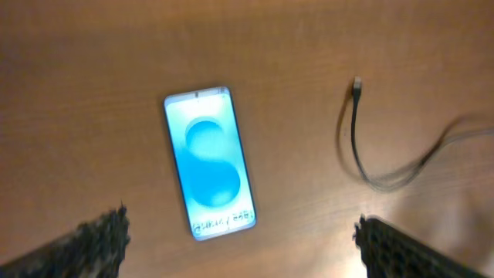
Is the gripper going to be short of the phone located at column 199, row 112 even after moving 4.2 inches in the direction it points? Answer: yes
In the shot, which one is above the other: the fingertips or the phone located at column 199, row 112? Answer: the phone located at column 199, row 112
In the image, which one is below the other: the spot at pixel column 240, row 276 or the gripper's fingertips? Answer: the spot at pixel column 240, row 276
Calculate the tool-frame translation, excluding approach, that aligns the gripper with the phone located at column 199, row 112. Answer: left: 2.1 inches, then down: 1.0 inches
